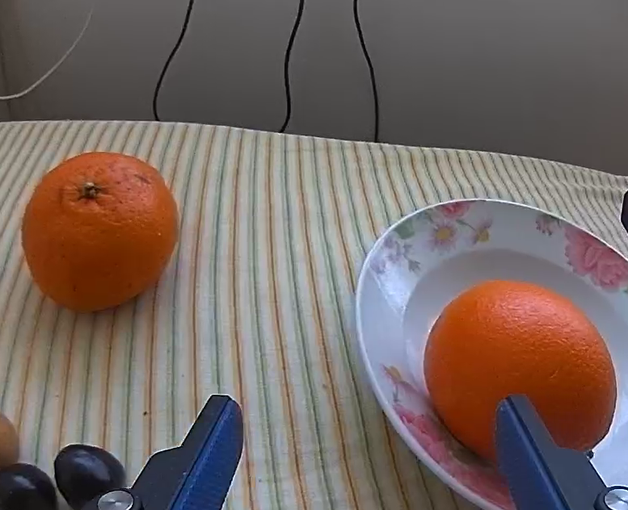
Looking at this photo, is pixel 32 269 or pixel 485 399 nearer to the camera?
pixel 485 399

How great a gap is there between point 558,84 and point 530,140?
3.00 inches

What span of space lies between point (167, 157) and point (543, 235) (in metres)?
0.22

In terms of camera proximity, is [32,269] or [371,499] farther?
[32,269]

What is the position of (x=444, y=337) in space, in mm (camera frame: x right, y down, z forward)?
(46, 29, 170)

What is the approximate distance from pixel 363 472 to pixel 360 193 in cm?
16.9

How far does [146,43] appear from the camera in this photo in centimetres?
41.2

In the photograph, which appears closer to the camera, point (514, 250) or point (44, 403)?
point (44, 403)

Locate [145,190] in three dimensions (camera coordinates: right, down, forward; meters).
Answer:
(-0.070, -0.027, 0.196)

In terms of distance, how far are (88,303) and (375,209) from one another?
166 mm

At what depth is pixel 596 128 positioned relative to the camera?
1.670ft

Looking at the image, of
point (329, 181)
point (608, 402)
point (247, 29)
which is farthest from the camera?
point (247, 29)

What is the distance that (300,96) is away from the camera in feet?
1.54

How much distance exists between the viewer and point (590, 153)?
53.4 centimetres

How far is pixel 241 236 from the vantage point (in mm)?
251

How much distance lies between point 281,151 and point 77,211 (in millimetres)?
157

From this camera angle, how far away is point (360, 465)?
0.17 meters

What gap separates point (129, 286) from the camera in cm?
19.2

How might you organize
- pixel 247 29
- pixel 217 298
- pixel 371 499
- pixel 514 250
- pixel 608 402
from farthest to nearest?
pixel 247 29
pixel 514 250
pixel 217 298
pixel 371 499
pixel 608 402

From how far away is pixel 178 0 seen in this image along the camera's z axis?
38.8 centimetres

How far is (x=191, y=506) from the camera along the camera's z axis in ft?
0.26

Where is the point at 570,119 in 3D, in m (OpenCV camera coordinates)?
(0.290, -0.161, 0.501)

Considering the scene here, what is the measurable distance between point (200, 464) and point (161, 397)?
0.10 meters
